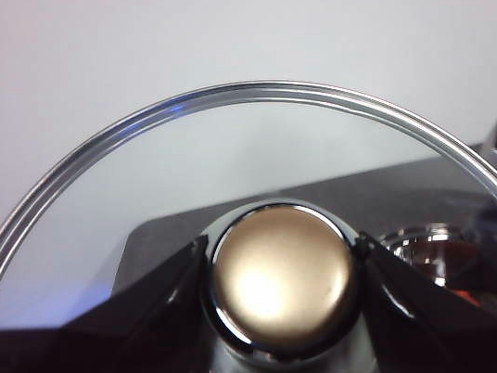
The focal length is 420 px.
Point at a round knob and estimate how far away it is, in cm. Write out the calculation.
Pixel: (282, 276)
Edge pixels: (282, 205), (282, 351)
Size in pixels = 351 - 205 = 146 px
True size ≈ 3.7 cm
Depth = focal length × true size / size in pixels = 420 × 3.7 / 146 = 10.6 cm
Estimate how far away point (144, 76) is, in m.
0.786
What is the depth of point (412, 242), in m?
0.540
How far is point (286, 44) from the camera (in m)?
0.798
